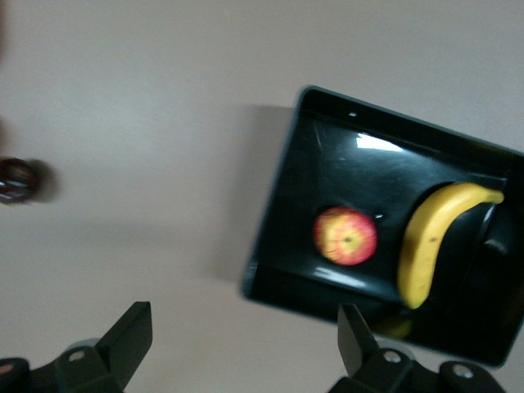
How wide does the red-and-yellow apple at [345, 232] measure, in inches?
2.9 inches.

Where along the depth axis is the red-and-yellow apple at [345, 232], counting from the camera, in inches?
14.8 inches.

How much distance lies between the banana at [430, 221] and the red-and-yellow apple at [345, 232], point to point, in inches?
4.7 inches.

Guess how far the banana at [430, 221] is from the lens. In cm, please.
40.2 centimetres.

